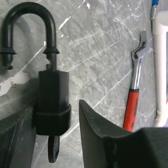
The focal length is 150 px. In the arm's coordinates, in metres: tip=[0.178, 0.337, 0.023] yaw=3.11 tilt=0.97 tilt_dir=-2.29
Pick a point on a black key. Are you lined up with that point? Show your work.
Black key: pixel (54, 151)
Spot straight below the gripper: (47, 98)
Gap right in the picture ≈ -0.020 m, ignoring height (the point only appears right of the landing spot because of the viewpoint)
Gap up in the picture ≈ -0.036 m
Picture right, in the arm's axes = (cos(yaw), sin(yaw)) = (cos(3.11), sin(3.11)) = (-1.000, 0.032)
Picture up, in the arm's axes = (-sin(yaw), cos(yaw)) = (-0.032, -1.000)
Move = gap right × picture right + gap up × picture up = -0.020 × (-1.000, 0.032) + (-0.036) × (-0.032, -1.000) = (0.021, 0.035) m
Target = tip + move = (0.178, 0.337) + (0.021, 0.035) = (0.199, 0.372) m
Distance to move = √(0.021² + 0.035²) = 0.041 m
Lined up (within 0.02 m)? 0.041 ≥ 0.02, so no
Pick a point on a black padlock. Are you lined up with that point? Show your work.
Black padlock: pixel (52, 101)
Spot straight below the gripper: (47, 98)
Gap right in the picture ≈ -0.024 m, ignoring height (the point only appears right of the landing spot because of the viewpoint)
Gap up in the picture ≈ 0.011 m
Picture right, in the arm's axes = (cos(yaw), sin(yaw)) = (cos(3.11), sin(3.11)) = (-1.000, 0.032)
Picture up, in the arm's axes = (-sin(yaw), cos(yaw)) = (-0.032, -1.000)
Move = gap right × picture right + gap up × picture up = -0.024 × (-1.000, 0.032) + 0.011 × (-0.032, -1.000) = (0.024, -0.012) m
Target = tip + move = (0.178, 0.337) + (0.024, -0.012) = (0.202, 0.325) m
Distance to move = √(0.024² + (-0.012)²) = 0.027 m
Lined up (within 0.02 m)? 0.027 ≥ 0.02, so no
